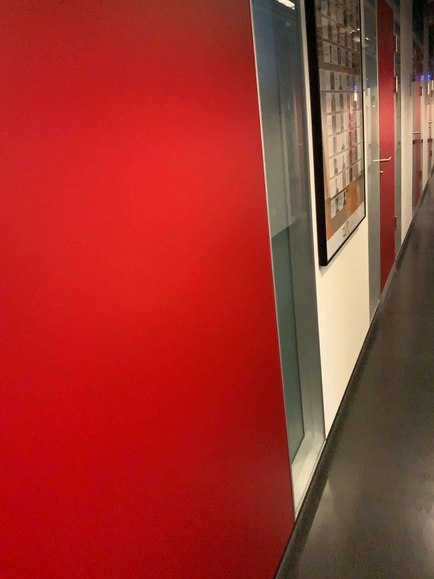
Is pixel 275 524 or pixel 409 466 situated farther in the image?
pixel 409 466

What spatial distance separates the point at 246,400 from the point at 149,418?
449mm

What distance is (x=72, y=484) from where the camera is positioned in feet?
2.21

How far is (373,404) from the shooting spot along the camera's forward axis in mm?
2426

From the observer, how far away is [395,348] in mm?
2965

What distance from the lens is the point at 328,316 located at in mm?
2008

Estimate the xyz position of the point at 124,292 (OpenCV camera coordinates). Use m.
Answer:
(-0.15, 0.01, 0.77)

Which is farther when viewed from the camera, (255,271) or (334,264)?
(334,264)

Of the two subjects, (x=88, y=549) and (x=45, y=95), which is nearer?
(x=45, y=95)

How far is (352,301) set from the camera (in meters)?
2.53

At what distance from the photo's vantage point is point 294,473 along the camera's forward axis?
184 centimetres

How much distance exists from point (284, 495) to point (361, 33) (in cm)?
230

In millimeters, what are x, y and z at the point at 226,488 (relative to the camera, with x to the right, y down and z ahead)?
(24, 489, 1151)

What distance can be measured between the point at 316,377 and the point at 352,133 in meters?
1.24

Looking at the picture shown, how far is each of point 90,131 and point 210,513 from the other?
0.84 m

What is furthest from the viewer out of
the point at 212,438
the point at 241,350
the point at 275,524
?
the point at 275,524

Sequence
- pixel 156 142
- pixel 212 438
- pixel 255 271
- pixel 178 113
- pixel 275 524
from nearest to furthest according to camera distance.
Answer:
pixel 156 142 < pixel 178 113 < pixel 212 438 < pixel 255 271 < pixel 275 524

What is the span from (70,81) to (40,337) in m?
0.34

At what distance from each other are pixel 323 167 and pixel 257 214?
2.08 ft

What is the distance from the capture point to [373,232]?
302 centimetres

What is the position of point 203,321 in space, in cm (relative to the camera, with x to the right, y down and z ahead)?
(-3, 8, 103)

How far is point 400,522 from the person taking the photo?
5.61 feet

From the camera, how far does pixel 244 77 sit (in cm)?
119
